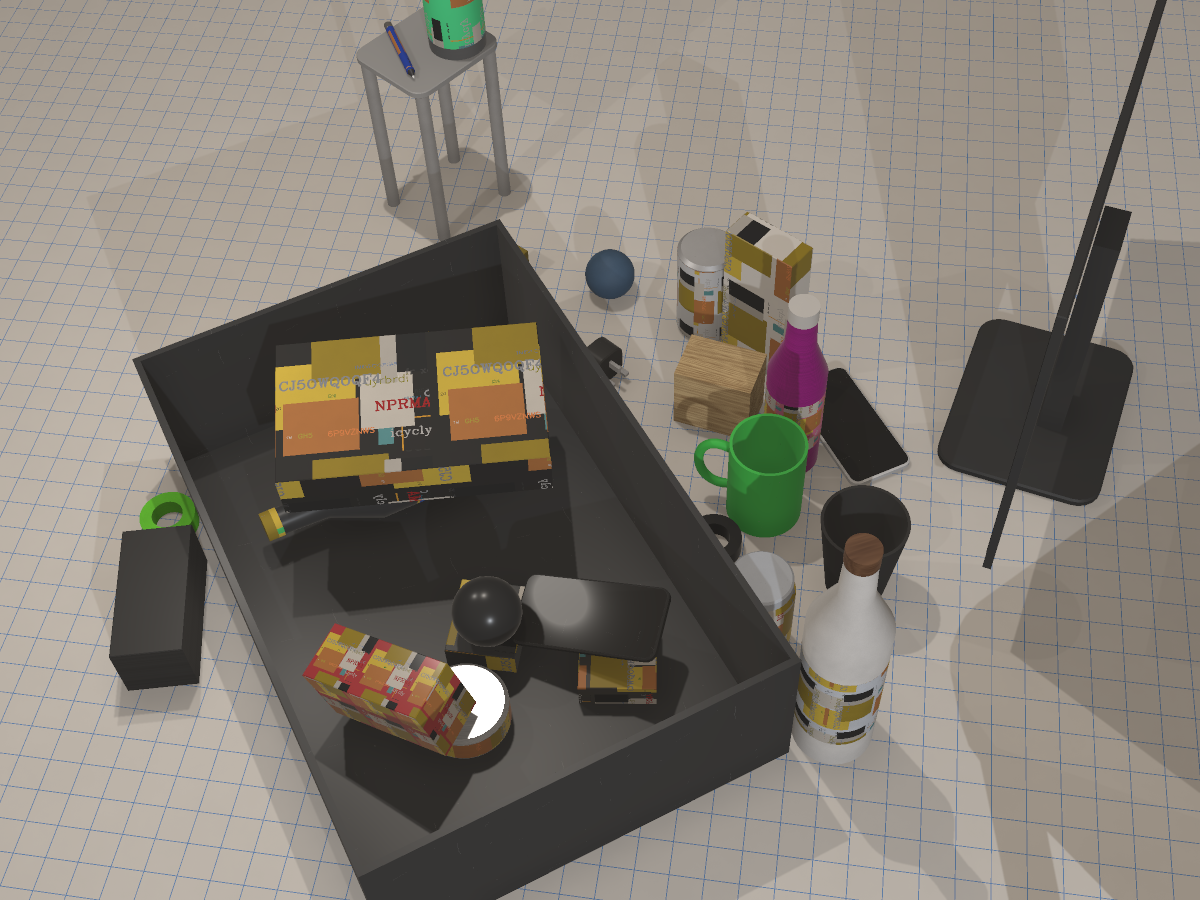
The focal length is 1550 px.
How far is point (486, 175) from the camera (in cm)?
191.5
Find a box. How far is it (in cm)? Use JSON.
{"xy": [410, 417], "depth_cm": 148.3}
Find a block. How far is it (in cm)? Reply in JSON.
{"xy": [718, 385], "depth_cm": 159.7}
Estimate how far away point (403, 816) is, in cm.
140.4
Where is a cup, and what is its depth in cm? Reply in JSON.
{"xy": [863, 517], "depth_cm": 151.0}
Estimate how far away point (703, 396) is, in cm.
162.0
